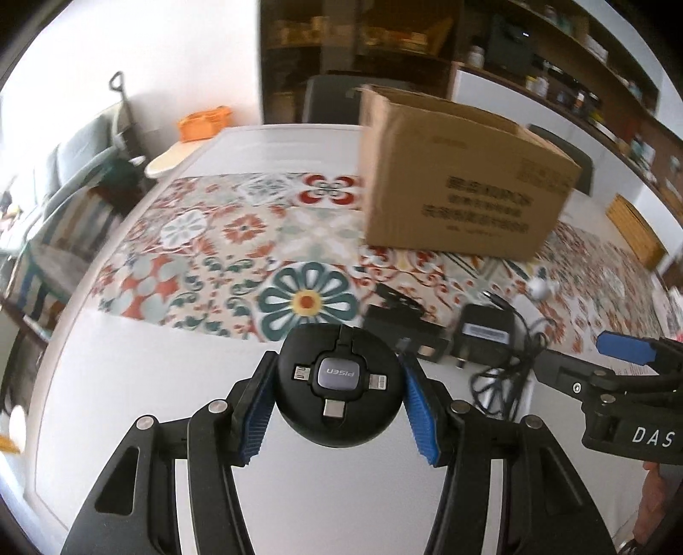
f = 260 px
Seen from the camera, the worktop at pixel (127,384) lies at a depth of 0.164 m.
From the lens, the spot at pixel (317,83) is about 0.702 m away.
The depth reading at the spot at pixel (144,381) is 0.170 m.
